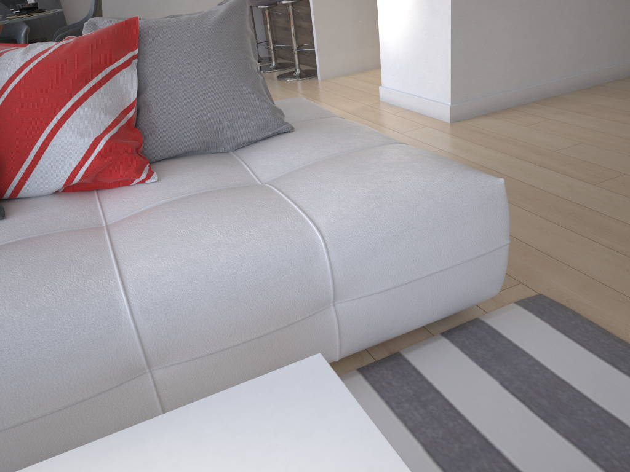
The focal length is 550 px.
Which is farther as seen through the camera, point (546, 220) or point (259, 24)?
point (259, 24)

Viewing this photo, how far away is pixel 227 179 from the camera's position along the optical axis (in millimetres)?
1490

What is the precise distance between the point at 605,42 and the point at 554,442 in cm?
310

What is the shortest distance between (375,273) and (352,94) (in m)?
2.98

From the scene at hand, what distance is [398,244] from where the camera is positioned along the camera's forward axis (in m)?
1.22

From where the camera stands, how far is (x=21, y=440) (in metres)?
1.01

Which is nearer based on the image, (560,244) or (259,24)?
(560,244)

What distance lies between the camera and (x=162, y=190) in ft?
4.72

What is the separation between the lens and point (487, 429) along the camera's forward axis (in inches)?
45.0

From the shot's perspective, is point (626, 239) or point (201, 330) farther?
point (626, 239)

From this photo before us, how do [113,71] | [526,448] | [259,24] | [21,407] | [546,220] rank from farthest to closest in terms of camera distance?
1. [259,24]
2. [546,220]
3. [113,71]
4. [526,448]
5. [21,407]

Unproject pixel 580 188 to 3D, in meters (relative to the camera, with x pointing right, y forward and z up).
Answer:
(1.05, 2.16, 0.19)

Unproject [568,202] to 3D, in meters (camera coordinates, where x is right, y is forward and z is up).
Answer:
(0.96, 2.06, 0.13)

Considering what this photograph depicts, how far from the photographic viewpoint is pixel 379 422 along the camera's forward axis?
1.19 metres

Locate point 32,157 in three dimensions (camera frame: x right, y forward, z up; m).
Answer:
(-0.74, 1.42, 0.20)

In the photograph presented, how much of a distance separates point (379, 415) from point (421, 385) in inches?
5.3

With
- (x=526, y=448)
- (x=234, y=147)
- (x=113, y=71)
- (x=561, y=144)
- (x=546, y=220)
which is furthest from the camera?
(x=561, y=144)

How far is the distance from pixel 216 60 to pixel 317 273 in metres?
0.80

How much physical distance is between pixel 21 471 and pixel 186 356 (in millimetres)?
484

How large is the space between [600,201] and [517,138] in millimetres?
802

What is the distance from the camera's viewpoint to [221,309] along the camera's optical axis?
1091mm

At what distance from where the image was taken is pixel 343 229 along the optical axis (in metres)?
1.19

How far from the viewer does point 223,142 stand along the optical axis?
1.69 meters
